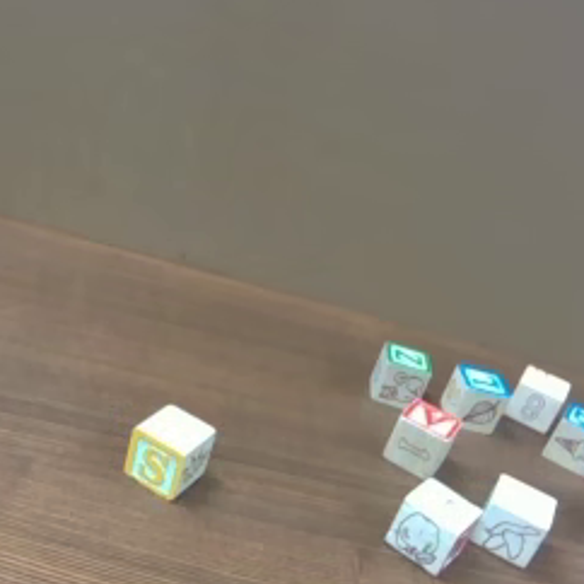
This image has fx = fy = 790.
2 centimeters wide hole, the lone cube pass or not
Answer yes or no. No.
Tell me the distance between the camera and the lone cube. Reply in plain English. The distance between the lens and the lone cube is 36.8 centimeters.
